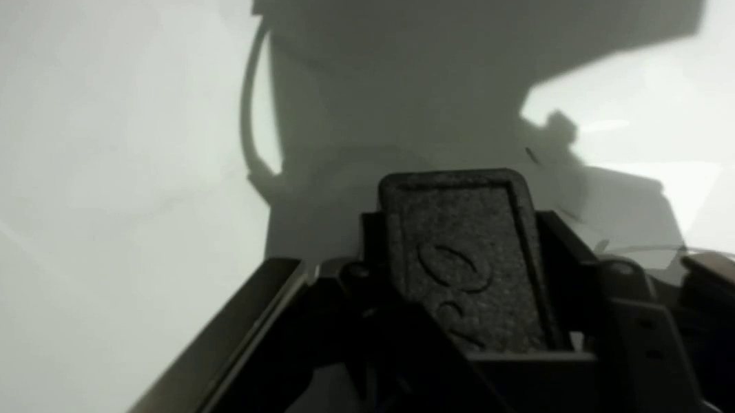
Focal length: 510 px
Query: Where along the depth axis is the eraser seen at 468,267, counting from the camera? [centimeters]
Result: 15.6 cm from the camera.
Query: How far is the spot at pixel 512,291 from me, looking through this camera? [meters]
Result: I'd say 0.150 m.
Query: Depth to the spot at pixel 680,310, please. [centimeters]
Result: Depth: 11.7 cm.
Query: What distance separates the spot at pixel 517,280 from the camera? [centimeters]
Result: Maybe 15.1 cm.
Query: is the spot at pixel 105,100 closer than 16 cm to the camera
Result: no
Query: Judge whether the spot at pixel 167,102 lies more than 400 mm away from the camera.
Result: no
